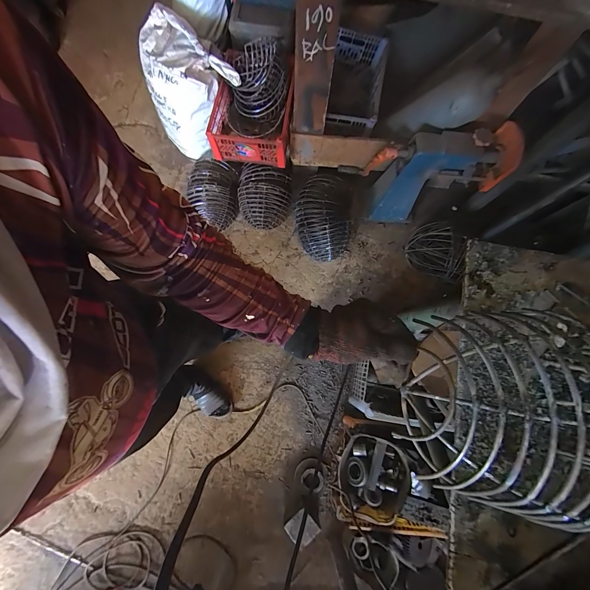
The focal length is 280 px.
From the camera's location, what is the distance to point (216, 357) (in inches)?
48.17

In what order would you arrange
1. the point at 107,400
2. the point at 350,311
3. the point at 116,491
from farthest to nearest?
the point at 116,491 > the point at 350,311 > the point at 107,400

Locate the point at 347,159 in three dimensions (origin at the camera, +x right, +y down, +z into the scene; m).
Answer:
(0.233, -0.597, 1.251)

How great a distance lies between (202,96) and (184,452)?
1.426 metres

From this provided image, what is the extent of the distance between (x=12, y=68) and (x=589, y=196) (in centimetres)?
160.6

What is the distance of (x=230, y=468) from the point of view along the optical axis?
113.1 cm

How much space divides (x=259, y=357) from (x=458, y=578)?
96.8cm

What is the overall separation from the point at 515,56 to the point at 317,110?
1.913 feet

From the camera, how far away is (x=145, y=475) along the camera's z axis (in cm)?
111.6

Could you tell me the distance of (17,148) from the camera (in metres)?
0.158

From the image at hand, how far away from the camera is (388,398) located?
1024mm

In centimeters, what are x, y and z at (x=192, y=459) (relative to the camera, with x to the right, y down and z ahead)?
(-41.1, 65.8, 113.2)

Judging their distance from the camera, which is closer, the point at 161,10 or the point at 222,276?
the point at 222,276

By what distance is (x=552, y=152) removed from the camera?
3.079 ft

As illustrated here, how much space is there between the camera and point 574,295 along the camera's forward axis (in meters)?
0.386

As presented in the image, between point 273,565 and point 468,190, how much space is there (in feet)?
5.643

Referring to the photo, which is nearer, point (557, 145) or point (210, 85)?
point (557, 145)

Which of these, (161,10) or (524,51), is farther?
(161,10)

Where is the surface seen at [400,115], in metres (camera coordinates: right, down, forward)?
(0.413, -0.706, 1.114)

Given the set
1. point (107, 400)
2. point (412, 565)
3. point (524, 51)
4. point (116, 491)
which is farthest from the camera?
point (116, 491)

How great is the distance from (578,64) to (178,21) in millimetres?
1439

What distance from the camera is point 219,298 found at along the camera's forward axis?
344mm

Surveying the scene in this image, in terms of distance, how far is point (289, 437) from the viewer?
1.161m
